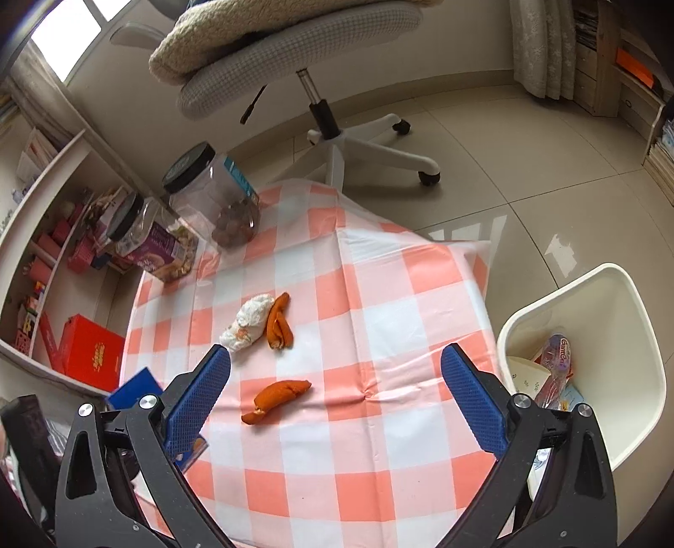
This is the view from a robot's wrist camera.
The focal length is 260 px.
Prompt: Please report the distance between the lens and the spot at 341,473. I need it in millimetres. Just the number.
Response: 196

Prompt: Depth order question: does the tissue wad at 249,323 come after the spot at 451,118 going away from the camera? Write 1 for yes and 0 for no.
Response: 0

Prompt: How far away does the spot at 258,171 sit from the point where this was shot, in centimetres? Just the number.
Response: 103.6

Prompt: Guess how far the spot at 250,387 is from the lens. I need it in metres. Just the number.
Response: 0.275

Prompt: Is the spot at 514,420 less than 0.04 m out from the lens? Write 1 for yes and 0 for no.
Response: 0

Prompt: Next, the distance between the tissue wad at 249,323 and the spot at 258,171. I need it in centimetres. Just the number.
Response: 93.9

